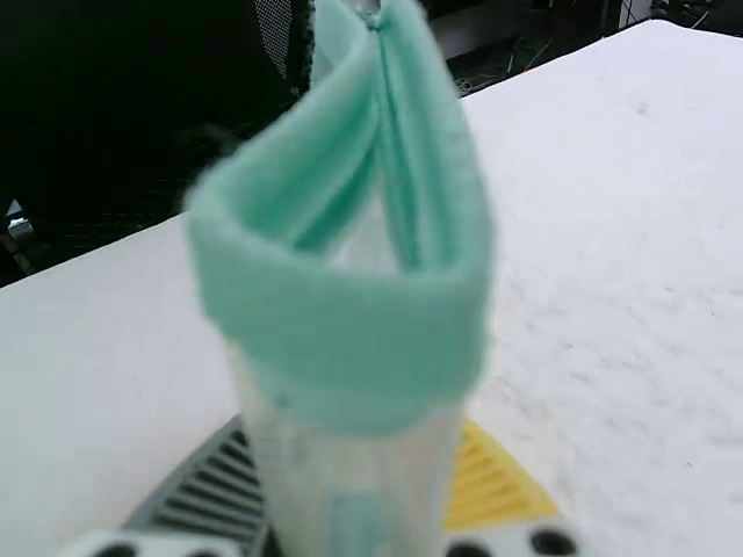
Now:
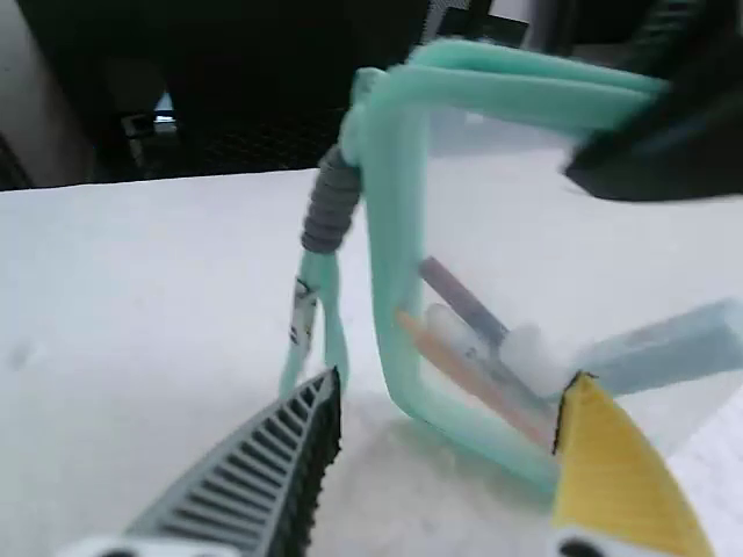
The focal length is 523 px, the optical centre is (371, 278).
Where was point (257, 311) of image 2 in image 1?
[132, 396]
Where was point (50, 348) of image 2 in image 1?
out of view
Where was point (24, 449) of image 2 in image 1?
out of view
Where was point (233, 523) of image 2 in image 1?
on the gripper
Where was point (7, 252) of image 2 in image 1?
out of view
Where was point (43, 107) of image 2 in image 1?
out of view
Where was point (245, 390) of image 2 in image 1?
[135, 491]
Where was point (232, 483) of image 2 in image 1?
on the gripper
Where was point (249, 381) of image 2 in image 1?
[137, 479]
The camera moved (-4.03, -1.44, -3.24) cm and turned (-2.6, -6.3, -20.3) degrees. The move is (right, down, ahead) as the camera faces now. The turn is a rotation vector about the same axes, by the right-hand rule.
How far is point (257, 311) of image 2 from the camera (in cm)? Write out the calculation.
Same point in image 1: (132, 396)
Lens distortion: small
With the camera's turn undone = (132, 396) rotated by (2.6, 6.3, 20.3) degrees = (178, 291)
Shift in x = 178 - 257 = -79 px
Pixels from centre = 178 - 371 = -193 px
Depth = (focal length · move right - pixels from centre · move ahead) / shift = (523 · (-4.03) - (-193) · (-3.24)) / (-79) = (-2107.69 - 625.32) / (-79) = -2733.01 / (-79) = 34.6 cm
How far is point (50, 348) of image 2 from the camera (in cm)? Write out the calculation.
Same point in image 1: out of view, so can't triangulate
Depth by eye ≈ 32.2 cm
